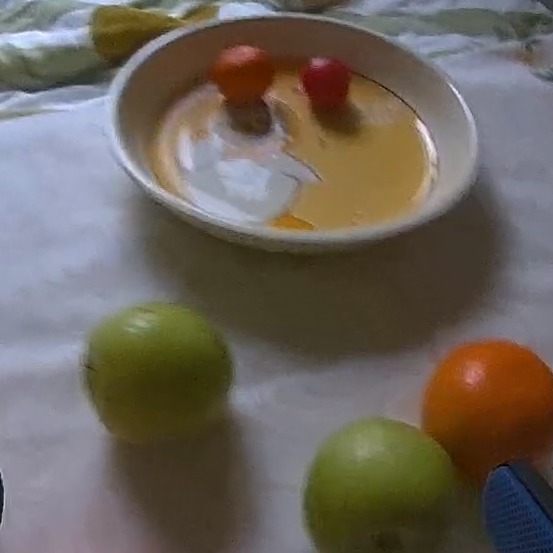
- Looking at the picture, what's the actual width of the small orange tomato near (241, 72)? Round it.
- about 0.04 m
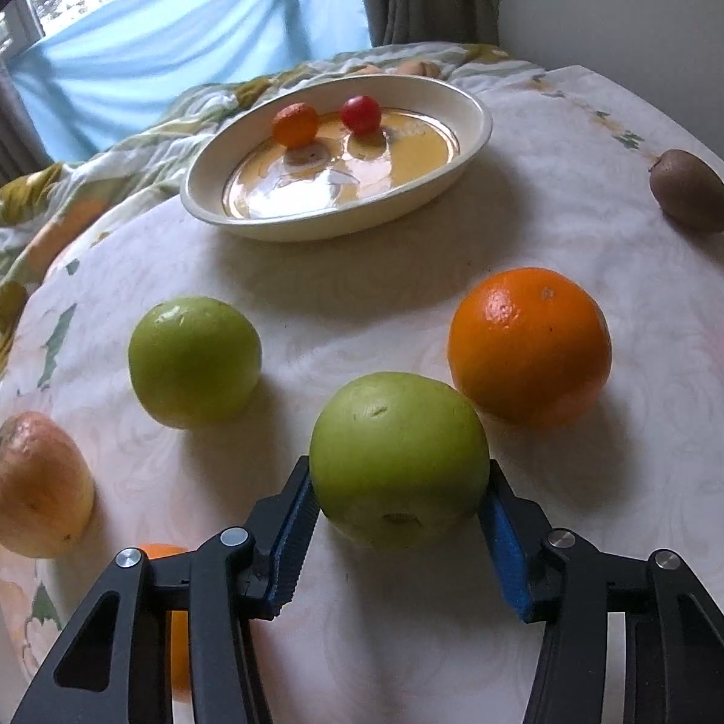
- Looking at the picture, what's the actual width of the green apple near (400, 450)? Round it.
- about 0.05 m
